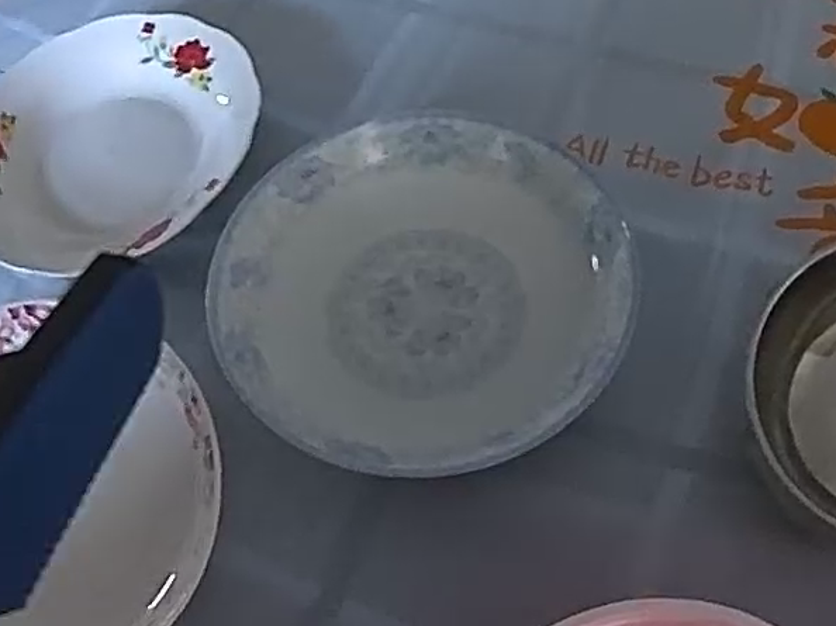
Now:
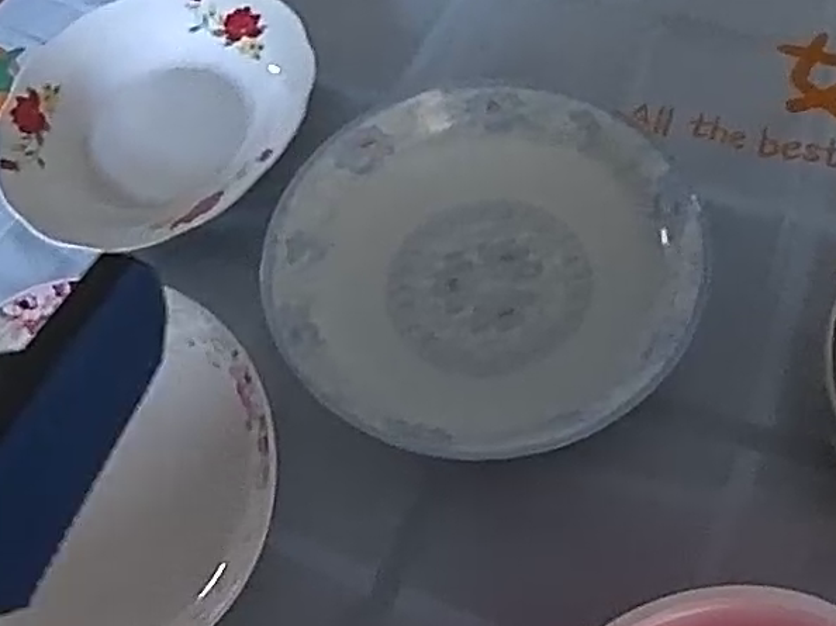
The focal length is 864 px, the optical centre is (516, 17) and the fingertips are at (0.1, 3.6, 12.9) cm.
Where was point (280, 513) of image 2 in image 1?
[225, 528]
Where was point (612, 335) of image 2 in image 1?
[544, 359]
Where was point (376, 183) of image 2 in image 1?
[317, 212]
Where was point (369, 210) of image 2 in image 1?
[310, 237]
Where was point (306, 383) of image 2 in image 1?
[248, 404]
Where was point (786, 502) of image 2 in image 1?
[712, 521]
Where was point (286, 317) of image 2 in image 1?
[230, 340]
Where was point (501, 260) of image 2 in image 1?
[437, 287]
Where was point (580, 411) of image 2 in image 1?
[512, 431]
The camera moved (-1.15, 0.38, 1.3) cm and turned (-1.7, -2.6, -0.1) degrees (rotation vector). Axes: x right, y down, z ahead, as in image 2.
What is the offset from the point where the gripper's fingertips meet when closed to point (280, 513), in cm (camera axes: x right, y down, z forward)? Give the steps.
Match in image 1: (225, 528)
Lens distortion: too large to triangulate
Estimated depth ≈ 27.6 cm
Right of the camera ≈ -8.8 cm
Down from the camera ≈ 18.6 cm
Offset = (right, down, depth) - fingertips = (-8.8, 18.6, 27.6) - (0.1, 3.6, 12.9) = (-8.9, 15.0, 14.7) cm
Between the fingers? no
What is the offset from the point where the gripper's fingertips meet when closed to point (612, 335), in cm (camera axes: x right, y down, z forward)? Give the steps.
Match in image 1: (544, 359)
Lens distortion: too large to triangulate
Estimated depth ≈ 31.9 cm
Right of the camera ≈ 3.8 cm
Down from the camera ≈ 12.4 cm
Offset = (right, down, depth) - fingertips = (3.8, 12.4, 31.9) - (0.1, 3.6, 12.9) = (3.7, 8.8, 19.0) cm
Between the fingers? no
